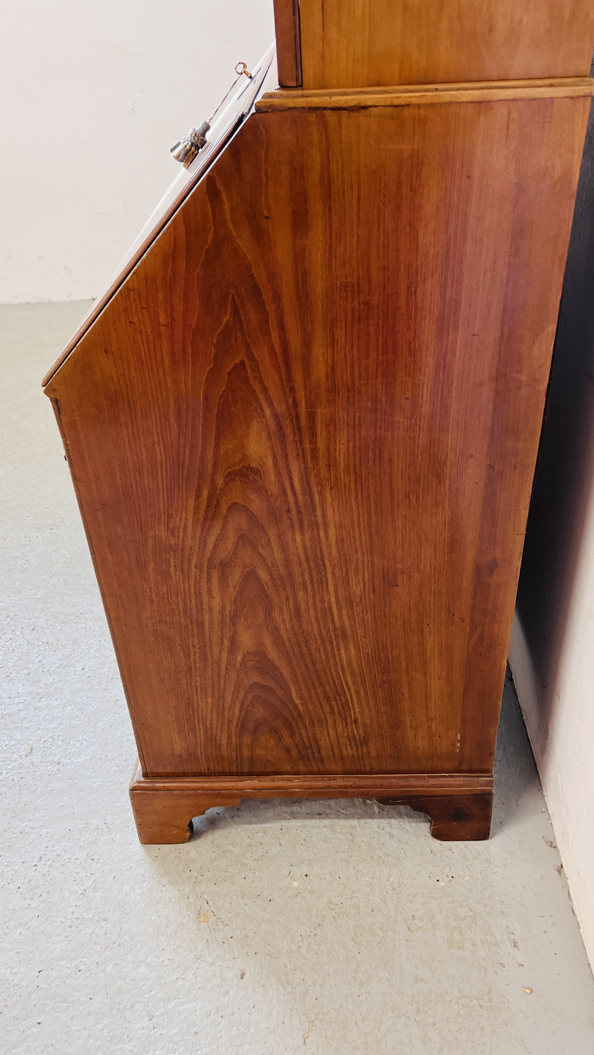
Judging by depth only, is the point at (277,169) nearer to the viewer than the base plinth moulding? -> Yes
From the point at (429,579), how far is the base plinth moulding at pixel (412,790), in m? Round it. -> 0.4 m
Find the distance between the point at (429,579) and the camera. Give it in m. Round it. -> Depth: 1.3 m.
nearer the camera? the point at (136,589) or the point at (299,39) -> The point at (299,39) is in front.
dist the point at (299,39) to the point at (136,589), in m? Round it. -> Straight line: 0.7 m.
